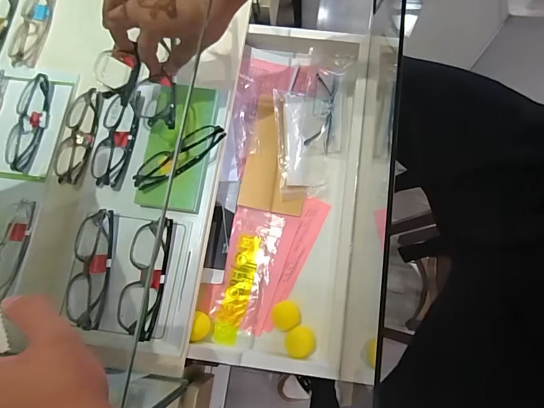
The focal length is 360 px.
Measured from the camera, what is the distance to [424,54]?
138.1cm

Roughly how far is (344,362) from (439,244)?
219mm

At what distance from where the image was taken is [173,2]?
1.265 ft

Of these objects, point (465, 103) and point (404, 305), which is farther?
point (404, 305)

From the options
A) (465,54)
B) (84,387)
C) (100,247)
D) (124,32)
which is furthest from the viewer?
(465,54)

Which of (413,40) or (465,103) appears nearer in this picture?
(465,103)

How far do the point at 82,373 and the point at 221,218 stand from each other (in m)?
0.325

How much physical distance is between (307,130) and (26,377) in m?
0.457

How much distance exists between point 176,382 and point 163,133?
0.331m

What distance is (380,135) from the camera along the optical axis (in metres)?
0.561

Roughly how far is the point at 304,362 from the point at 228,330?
0.123 meters

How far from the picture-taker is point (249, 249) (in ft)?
1.804

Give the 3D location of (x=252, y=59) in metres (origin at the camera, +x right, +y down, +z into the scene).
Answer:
(-0.031, -0.244, 0.609)

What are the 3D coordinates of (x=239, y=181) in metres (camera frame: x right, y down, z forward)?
(-0.050, -0.035, 0.569)

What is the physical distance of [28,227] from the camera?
518mm

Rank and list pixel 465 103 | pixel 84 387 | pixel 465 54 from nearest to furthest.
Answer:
pixel 84 387 → pixel 465 103 → pixel 465 54

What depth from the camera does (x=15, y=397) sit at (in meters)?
0.222

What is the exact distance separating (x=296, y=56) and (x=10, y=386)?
57.2 centimetres

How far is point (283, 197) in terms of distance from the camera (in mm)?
557

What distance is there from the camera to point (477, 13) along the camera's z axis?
1.282m

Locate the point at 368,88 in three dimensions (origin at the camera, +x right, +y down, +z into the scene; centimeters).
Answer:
(15.3, -18.2, 55.4)

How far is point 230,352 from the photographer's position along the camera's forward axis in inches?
19.09

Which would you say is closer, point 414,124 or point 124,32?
point 124,32
